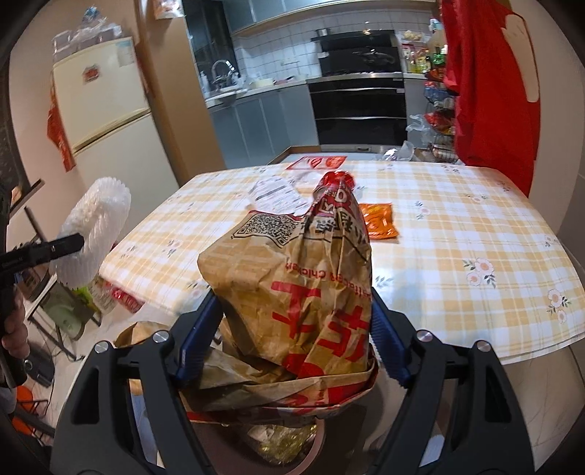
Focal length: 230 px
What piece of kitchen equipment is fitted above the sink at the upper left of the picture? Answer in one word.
Faucet

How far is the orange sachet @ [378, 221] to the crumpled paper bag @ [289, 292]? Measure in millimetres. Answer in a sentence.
They're about 348 millimeters apart.

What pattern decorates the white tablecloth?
Small flowers

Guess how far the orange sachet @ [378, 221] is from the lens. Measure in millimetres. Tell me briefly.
Estimated at 398 millimeters.

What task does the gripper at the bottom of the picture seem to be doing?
Picking up a crumpled wrapper

